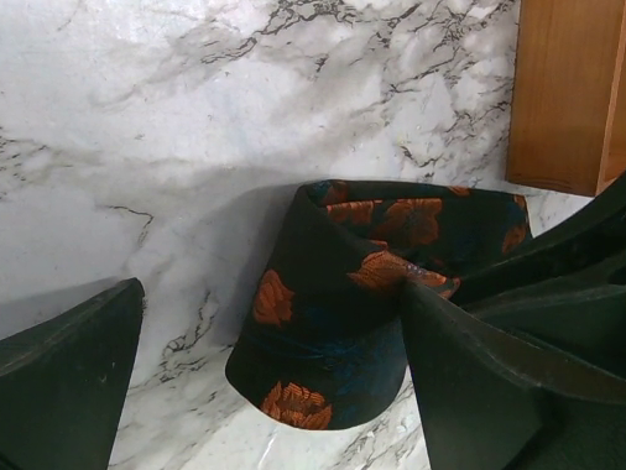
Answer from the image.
**Not the pixel distance, the real one: how far is point x=507, y=116 from point x=45, y=454?**
approximately 25.9cm

**Not the pixel distance, the real one: how far is point x=272, y=134 from point x=598, y=282?**
approximately 12.6cm

**Not the pixel distance, the real one: how far is point x=469, y=202 from point x=20, y=220?**
approximately 19.4cm

**Between point x=58, y=350 and point x=598, y=282, which is further from where the shot was taken?**
point x=598, y=282

**Between point x=507, y=116 and point x=272, y=134, what's closest to the camera?**
point x=272, y=134

**Does point x=45, y=454 appear deeper in the image than point x=20, y=220?**
no

**What's the camera depth reading for point x=469, y=202?**
approximately 24.1cm

